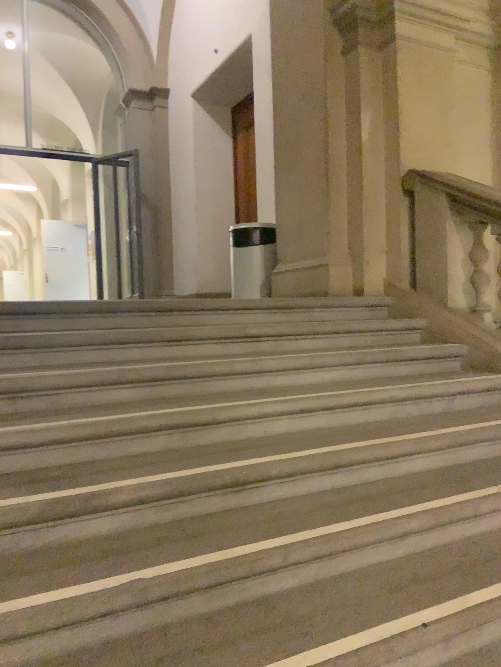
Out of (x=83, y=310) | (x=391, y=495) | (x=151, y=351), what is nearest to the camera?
(x=391, y=495)

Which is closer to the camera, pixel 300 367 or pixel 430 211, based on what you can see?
pixel 300 367

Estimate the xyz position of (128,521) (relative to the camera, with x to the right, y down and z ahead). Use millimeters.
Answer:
(-379, 609, 1735)

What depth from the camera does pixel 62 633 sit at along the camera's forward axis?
1.38 meters

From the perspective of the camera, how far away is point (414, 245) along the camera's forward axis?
3754mm

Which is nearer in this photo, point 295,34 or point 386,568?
point 386,568

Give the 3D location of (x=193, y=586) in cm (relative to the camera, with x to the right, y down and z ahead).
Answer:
(-15, 71, 152)

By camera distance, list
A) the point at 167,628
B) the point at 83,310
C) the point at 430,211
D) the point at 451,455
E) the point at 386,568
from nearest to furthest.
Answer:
the point at 167,628, the point at 386,568, the point at 451,455, the point at 83,310, the point at 430,211

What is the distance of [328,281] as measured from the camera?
157 inches

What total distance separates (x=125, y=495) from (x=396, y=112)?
3.19m

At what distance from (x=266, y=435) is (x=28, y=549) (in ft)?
3.25

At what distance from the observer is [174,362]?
265cm

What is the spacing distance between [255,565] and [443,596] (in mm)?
559

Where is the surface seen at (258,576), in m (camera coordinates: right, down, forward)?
(0.03, 0.75, 1.67)

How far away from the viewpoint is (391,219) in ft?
12.6

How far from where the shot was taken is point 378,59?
151 inches

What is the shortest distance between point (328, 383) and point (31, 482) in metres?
1.47

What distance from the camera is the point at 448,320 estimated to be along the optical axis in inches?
133

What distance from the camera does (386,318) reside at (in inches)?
139

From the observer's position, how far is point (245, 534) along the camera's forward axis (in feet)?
5.71

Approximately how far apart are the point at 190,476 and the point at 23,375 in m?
0.86

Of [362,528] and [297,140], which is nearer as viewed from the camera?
[362,528]

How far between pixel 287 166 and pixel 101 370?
2.58 meters
